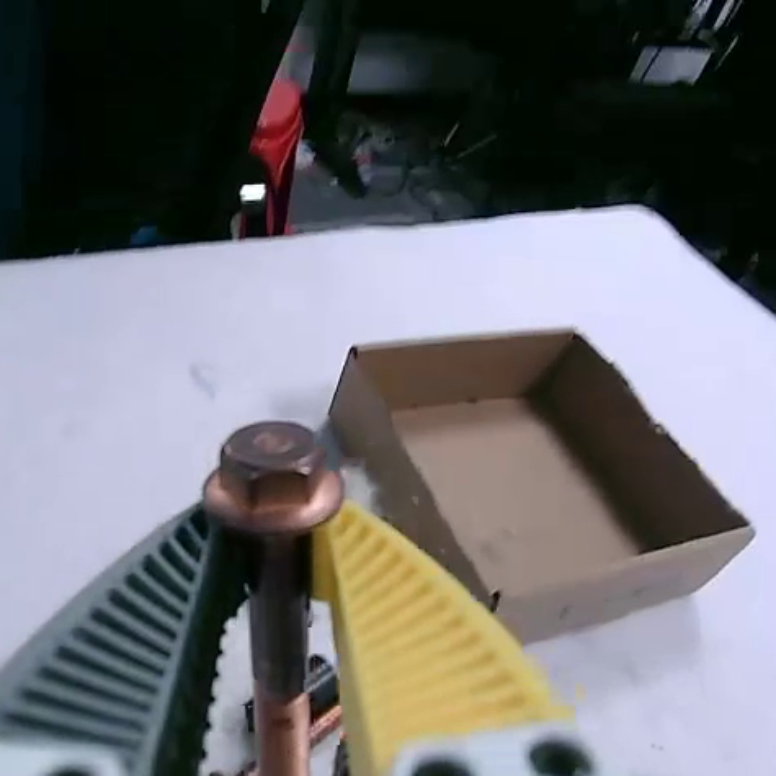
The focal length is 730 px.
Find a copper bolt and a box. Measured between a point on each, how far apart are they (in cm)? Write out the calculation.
Copper bolt: pixel (272, 489), depth ≈ 11.3 cm
Box: pixel (512, 450), depth ≈ 40.7 cm
Offset in the image plane ≈ 11.6 cm
Depth offset = 40.7 − 11.3 = 29.4 cm
Total distance = √(offset in the image plane² + depth offset²) = √(11.6² + 29.4²) = 31.6 cm
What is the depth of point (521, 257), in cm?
58.1
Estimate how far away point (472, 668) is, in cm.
9.0
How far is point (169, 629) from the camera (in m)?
0.095
